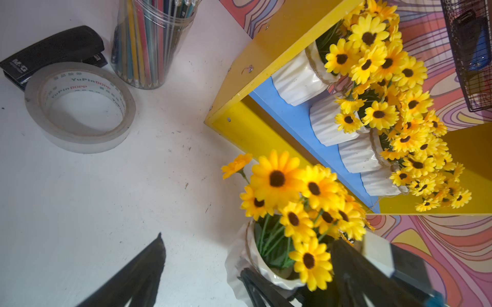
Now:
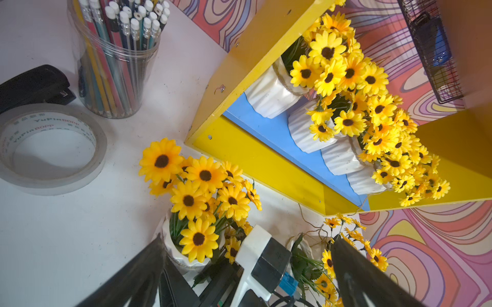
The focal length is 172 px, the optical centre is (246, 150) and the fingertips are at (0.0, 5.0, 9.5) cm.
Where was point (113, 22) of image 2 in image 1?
out of view
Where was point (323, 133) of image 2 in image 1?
[349, 124]
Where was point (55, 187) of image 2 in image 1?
[87, 144]
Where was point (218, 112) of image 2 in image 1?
[244, 92]
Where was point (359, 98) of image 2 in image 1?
[391, 92]
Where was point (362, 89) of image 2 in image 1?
[397, 81]
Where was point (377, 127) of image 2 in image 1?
[405, 124]
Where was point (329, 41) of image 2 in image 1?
[371, 26]
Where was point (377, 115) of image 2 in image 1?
[410, 110]
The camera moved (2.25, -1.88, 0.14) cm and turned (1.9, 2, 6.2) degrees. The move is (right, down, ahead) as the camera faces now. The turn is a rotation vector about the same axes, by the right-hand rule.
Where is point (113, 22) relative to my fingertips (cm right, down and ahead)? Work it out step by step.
In image 1: out of view, so can't triangulate
Depth ≈ 15.7 cm
Right of the camera ≈ -12.2 cm
Down from the camera ≈ -11.0 cm
From the fingertips = (right, down, depth) - fingertips = (-12.2, -11.0, 15.7) - (0.0, 5.0, 9.5) = (-12.2, -16.0, 6.2) cm
If I closed now, would that point be between the fingertips? no
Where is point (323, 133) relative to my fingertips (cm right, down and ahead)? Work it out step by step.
In image 1: (349, 124)
Lens distortion: small
With the camera's turn undone = (349, 124) rotated by (-1.9, -2, -6.2) degrees = (337, 120)
Shift in x = 337 - 323 = 14 px
Pixels from centre = 337 - 246 = 91 px
Depth = (focal length × move right - pixels from centre × move ahead) / shift = (172 × 2.25 - 91 × 0.14) / 14 = (387 - 12.74) / 14 = 374.26 / 14 = 26.7 cm
Right of the camera = (x - centre x) × depth / focal length = (323 - 246) × 26.7 / 172 = 12.0 cm
Down from the camera = (y - centre y) × depth / focal length = (133 - 150) × 26.7 / 172 = -2.6 cm
From the fingertips = (right, down, depth) - fingertips = (12.0, -2.6, 26.7) - (0.0, 5.0, 9.5) = (12.0, -7.6, 17.2) cm
If I closed now, would that point be between the fingertips? no
